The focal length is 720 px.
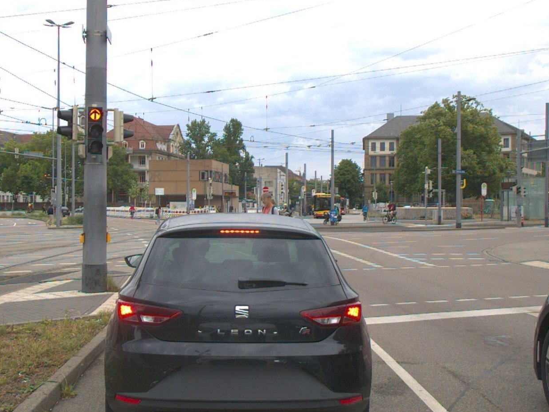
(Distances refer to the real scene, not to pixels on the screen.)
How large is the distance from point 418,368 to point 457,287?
326 inches

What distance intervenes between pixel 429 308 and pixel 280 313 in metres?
7.86

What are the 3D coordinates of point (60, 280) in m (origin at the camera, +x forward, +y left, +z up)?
(14.96, 4.50, -1.49)

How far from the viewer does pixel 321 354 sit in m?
4.19

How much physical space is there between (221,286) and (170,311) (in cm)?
34

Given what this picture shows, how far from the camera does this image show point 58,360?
651 cm

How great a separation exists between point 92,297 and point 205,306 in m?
8.43

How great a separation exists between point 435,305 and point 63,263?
12211 millimetres

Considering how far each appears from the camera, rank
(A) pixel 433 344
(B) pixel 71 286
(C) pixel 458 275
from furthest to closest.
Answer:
(C) pixel 458 275 > (B) pixel 71 286 > (A) pixel 433 344

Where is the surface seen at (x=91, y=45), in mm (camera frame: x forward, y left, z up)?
(12737, 3283, 2742)

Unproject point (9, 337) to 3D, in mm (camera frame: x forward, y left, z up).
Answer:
(7886, 2949, -1396)

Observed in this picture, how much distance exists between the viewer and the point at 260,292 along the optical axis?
4196 mm

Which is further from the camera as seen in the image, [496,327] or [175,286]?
[496,327]

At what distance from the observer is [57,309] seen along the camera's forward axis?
414 inches

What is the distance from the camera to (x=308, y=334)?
4.18 metres

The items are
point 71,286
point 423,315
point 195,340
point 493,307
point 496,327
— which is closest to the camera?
point 195,340

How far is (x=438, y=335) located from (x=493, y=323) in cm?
151

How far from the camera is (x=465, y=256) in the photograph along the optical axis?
984 inches

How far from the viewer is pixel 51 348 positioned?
697 cm

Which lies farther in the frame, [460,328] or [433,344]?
[460,328]

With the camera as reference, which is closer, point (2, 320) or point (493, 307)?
point (2, 320)

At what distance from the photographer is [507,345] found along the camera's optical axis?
8433 millimetres

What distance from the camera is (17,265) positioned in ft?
64.4
